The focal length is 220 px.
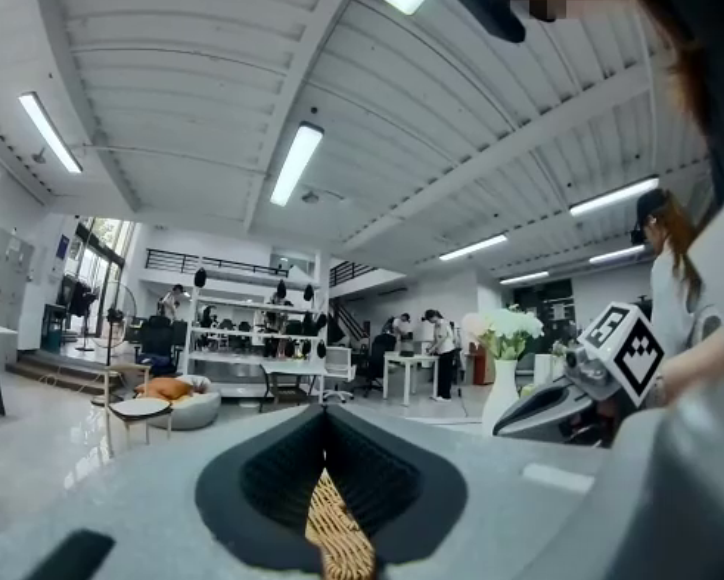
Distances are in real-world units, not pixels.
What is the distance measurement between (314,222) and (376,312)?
121.35 inches

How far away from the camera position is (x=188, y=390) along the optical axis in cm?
187.1

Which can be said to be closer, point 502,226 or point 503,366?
point 503,366

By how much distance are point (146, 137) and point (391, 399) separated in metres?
5.01

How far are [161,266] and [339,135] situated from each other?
5768 millimetres

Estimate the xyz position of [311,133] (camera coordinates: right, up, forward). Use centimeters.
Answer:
(-34.9, 122.0, 149.4)

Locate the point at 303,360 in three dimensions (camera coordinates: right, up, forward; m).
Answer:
(-0.804, -0.994, 2.931)

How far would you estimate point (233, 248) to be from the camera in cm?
529.4

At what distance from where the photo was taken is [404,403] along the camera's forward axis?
3338 mm

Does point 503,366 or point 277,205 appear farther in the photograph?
point 277,205

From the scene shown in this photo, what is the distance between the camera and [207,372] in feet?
11.55

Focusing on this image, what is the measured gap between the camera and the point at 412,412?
301.0cm

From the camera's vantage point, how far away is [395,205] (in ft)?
10.44

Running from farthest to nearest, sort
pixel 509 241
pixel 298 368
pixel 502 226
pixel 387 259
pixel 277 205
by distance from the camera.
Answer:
1. pixel 387 259
2. pixel 509 241
3. pixel 502 226
4. pixel 277 205
5. pixel 298 368

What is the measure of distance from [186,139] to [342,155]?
66.86 inches

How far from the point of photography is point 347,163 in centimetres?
233.2

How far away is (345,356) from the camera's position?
340.3 centimetres

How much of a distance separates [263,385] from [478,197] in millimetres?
4201

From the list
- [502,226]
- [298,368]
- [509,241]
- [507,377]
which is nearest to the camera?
[507,377]

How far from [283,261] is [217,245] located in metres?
1.88

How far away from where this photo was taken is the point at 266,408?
2548mm

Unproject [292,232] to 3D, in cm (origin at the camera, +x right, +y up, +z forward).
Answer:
(-127.5, 109.1, 395.0)

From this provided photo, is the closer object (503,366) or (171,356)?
(503,366)
